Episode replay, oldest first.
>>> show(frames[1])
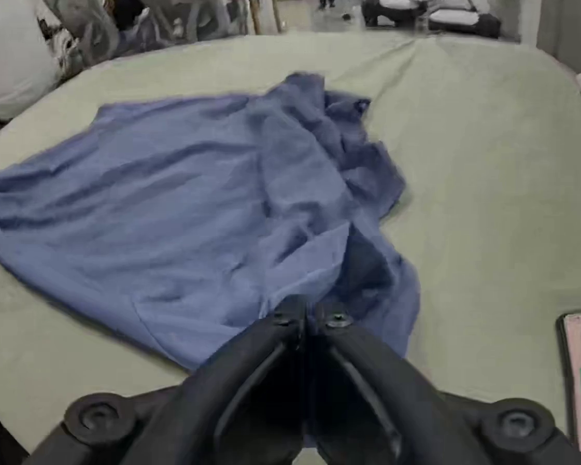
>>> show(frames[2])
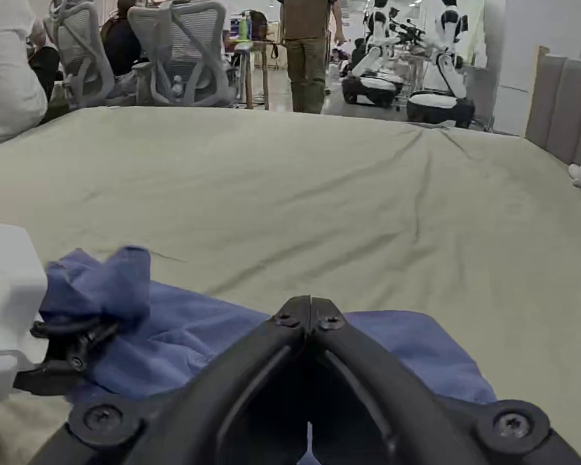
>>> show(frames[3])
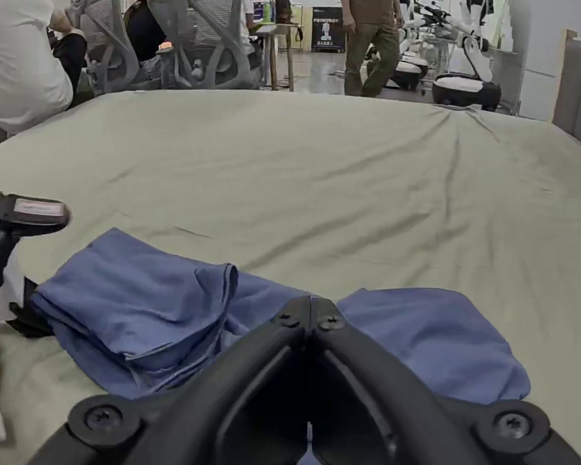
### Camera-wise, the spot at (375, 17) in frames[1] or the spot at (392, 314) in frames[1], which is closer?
the spot at (392, 314) in frames[1]

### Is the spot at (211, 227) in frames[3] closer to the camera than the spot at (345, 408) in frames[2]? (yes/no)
no

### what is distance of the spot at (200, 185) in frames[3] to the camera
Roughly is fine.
453 mm

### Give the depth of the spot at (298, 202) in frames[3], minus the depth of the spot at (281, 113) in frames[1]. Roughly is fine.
61 mm

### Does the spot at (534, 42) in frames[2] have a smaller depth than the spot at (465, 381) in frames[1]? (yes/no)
no

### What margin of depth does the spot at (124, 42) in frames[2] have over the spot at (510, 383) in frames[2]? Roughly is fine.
1146 mm

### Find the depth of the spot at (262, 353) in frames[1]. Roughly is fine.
82 mm

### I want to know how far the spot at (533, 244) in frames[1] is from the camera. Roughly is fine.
214 mm

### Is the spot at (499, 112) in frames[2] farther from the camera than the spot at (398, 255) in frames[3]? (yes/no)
yes

